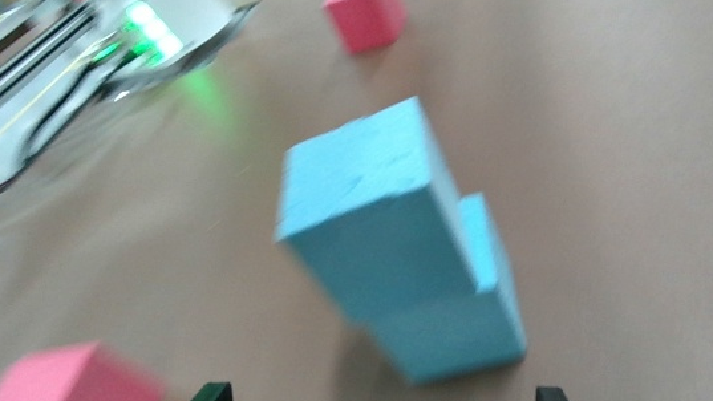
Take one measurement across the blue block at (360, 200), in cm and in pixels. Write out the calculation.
Real size: about 7.8 cm
Edges: (332, 131), (405, 308)
Size in pixels = sqrt((405 - 332)^2 + (308 - 131)^2) = 191 px
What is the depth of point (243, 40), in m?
0.718
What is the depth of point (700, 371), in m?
0.217
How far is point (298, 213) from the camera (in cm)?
18.4
